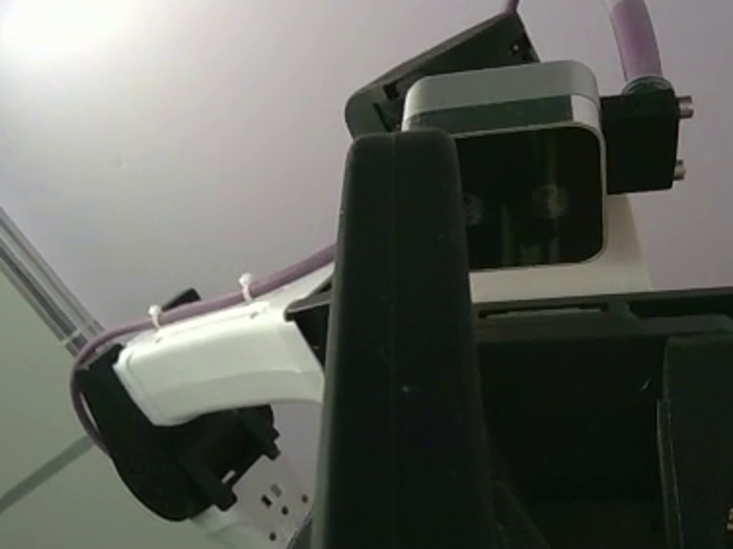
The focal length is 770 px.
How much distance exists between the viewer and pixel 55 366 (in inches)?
35.29

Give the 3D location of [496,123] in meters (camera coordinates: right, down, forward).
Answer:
(0.027, -0.031, 0.155)

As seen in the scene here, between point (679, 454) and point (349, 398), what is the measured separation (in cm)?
11.4

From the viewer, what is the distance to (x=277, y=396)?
403mm

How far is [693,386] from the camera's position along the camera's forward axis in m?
0.163

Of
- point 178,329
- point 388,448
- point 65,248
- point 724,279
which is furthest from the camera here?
point 65,248

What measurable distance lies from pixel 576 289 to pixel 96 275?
0.731 metres

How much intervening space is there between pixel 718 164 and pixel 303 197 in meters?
0.405

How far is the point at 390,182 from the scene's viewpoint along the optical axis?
8.9 centimetres

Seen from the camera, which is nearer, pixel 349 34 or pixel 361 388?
pixel 361 388

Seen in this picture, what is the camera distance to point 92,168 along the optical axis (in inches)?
32.18

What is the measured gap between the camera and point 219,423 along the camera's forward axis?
50.8 centimetres

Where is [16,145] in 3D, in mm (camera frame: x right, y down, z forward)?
(-371, -138, 826)

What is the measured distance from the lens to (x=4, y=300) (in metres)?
0.880

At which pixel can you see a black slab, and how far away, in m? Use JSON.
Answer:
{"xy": [398, 440], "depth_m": 0.066}

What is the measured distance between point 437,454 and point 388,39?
69.9 cm

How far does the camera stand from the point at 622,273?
22.3cm

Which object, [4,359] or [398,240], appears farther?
[4,359]
